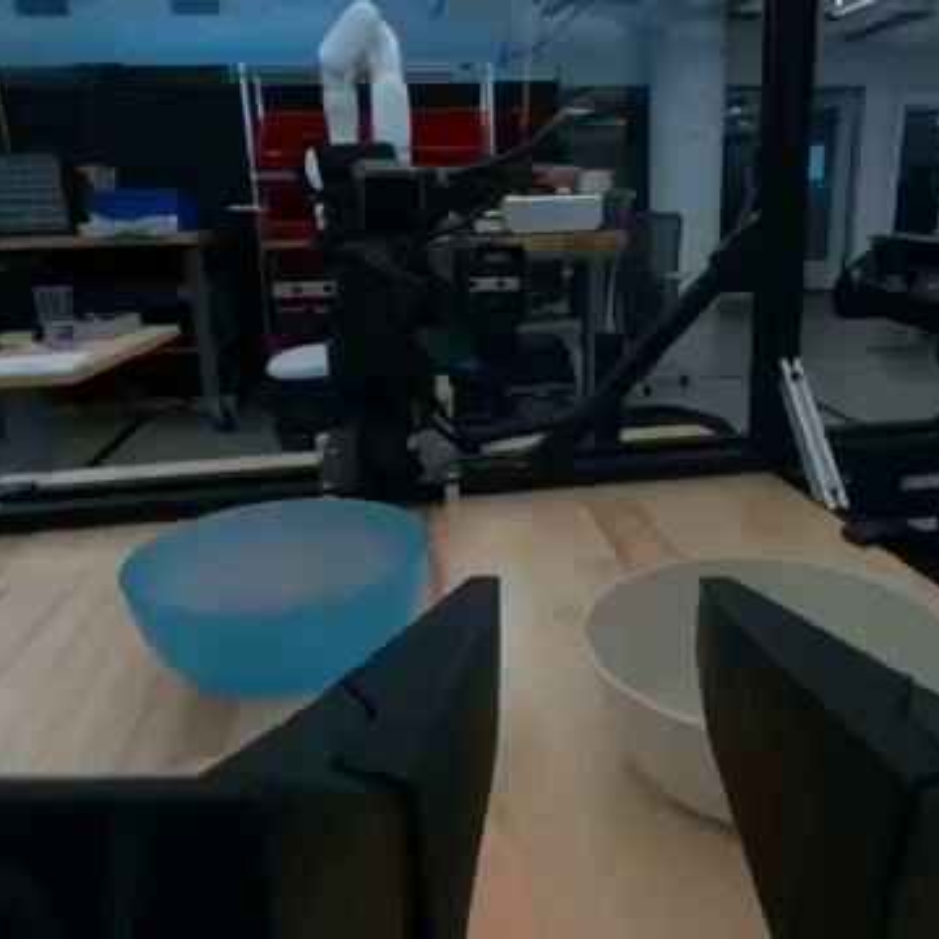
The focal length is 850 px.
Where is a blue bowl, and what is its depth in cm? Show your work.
Pixel: (303, 622)
Edge pixels: (130, 608), (419, 590)
Span in pixels = sqrt((419 - 130)^2 + (608 - 590)^2) = 290 px
Actual span: about 14.1 cm
Depth = focal length * actual span / span in pixels = 850 * 14.1 / 290 = 41.3 cm
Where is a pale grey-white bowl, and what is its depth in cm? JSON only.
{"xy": [640, 627], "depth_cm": 44.7}
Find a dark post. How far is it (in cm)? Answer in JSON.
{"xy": [778, 113], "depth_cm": 72.2}
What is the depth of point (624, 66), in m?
4.673
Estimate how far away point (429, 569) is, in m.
0.614
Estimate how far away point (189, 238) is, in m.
3.490
